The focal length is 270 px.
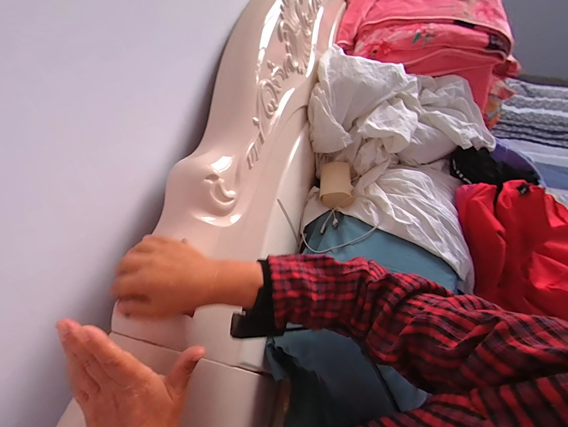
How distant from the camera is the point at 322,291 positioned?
0.335m

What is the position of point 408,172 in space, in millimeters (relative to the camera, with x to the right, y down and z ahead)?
(320, -106, 682)

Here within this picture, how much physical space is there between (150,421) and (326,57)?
910mm

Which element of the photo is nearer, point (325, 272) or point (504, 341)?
point (504, 341)

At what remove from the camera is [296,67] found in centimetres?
69.1

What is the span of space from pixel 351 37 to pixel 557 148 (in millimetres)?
1013

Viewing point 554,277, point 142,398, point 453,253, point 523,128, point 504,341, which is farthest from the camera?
point 523,128

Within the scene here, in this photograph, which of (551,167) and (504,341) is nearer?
(504,341)

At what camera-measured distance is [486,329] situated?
21.6cm

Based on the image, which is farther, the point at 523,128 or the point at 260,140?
the point at 523,128

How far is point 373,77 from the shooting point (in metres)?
0.727

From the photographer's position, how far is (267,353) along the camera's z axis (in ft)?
1.736

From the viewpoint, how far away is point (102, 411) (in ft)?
0.849

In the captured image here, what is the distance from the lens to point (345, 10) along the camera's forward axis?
1.072 m

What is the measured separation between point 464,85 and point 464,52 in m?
0.138

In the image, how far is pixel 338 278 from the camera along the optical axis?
34.2cm

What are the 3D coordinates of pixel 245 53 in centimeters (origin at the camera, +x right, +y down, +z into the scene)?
(-7.8, -32.1, 53.1)

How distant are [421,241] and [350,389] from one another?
1.070 feet

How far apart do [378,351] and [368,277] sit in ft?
0.268

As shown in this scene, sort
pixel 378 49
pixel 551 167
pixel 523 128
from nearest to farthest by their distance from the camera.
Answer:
pixel 378 49 → pixel 551 167 → pixel 523 128

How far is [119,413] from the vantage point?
25.7 centimetres

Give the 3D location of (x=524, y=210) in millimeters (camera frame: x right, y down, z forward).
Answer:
(607, -8, 668)

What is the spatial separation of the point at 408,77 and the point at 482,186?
0.373m
